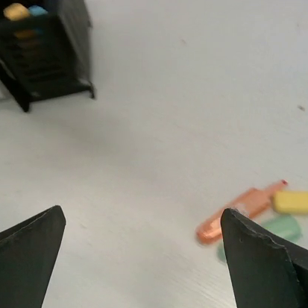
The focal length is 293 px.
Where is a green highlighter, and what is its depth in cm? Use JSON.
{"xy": [280, 228], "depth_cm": 29.5}
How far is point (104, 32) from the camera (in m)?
0.493
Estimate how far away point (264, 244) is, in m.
0.097
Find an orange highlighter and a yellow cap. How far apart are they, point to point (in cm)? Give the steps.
Orange highlighter: at (254, 201), depth ~ 31.0 cm
Yellow cap: at (295, 201), depth ~ 30.1 cm
Offset across the image ~ 3.9 cm
Depth offset = 31.0 - 30.1 = 0.9 cm
Straight-line distance = sqrt(offset across the image**2 + depth offset**2) = sqrt(3.9**2 + 0.9**2) = 4.0 cm
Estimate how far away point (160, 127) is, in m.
0.386
